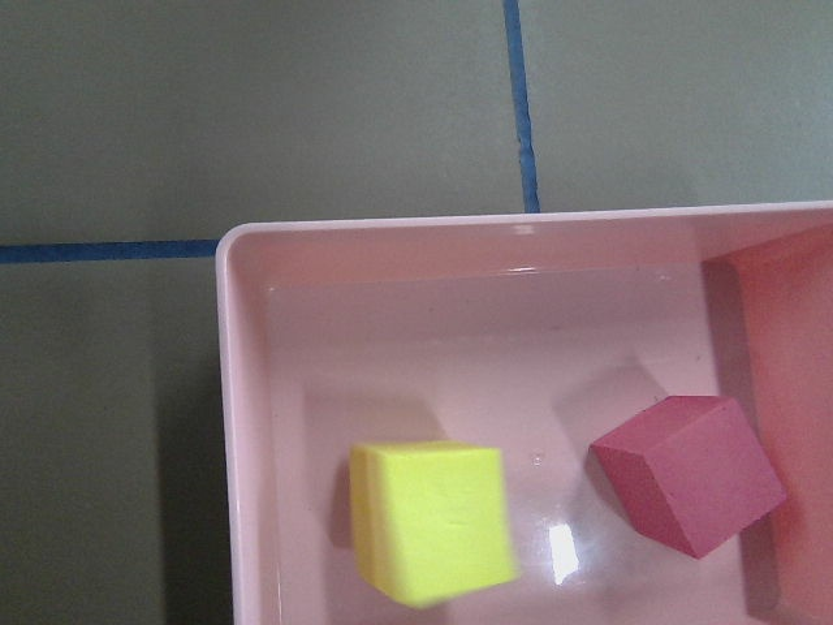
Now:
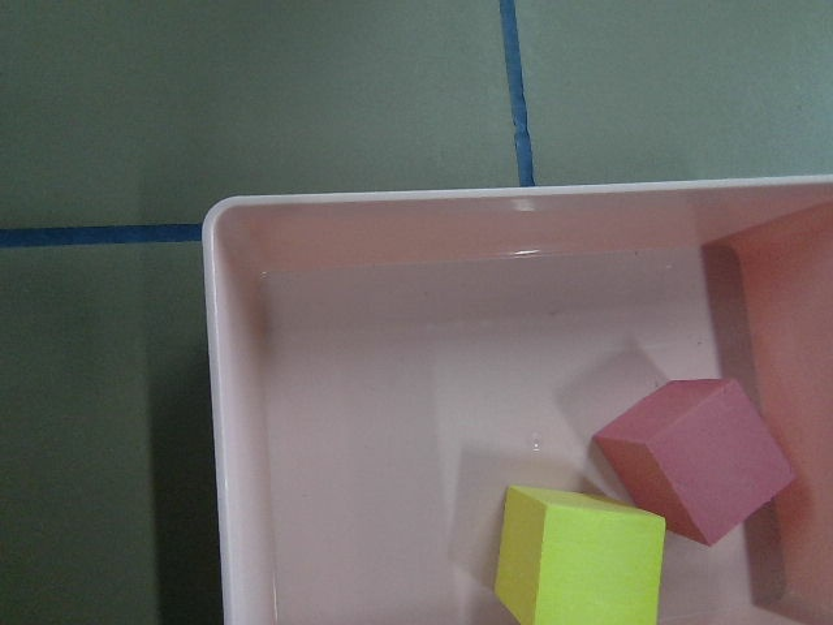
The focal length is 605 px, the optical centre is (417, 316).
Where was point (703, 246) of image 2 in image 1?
[703, 263]
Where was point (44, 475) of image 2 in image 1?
[56, 487]
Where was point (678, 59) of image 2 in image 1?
[681, 76]
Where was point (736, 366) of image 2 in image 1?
[734, 382]
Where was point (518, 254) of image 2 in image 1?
[520, 271]
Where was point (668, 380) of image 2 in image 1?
[667, 395]
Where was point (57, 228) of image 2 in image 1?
[68, 243]
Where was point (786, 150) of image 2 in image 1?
[786, 167]
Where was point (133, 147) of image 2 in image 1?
[142, 163]
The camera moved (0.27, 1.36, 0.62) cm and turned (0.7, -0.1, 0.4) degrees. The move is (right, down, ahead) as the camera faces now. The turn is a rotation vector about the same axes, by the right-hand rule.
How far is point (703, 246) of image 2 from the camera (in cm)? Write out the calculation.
In image 1: (703, 263)
Lens distortion: small
With the camera's turn undone = (703, 263) rotated by (-0.7, 0.1, -0.4) degrees = (704, 268)
Disparity in y = 268 - 246 = 22 px
Pixels from centre = 268 - 316 = -48 px
Depth = (focal length × move down - pixels from centre × move ahead) / disparity = (605 × 1.36 - (-48) × 0.62) / 22 = (822.8 - (-29.76)) / 22 = 852.56 / 22 = 38.8 cm
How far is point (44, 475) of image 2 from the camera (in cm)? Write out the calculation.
In image 1: (56, 487)
Lens distortion: small
With the camera's turn undone = (56, 487) rotated by (-0.7, 0.1, -0.4) degrees = (57, 497)
Disparity in y = 497 - 475 = 22 px
Pixels from centre = 497 - 316 = 181 px
Depth = (focal length × move down - pixels from centre × move ahead) / disparity = (605 × 1.36 - 181 × 0.62) / 22 = (822.8 - 112.22) / 22 = 710.58 / 22 = 32.3 cm
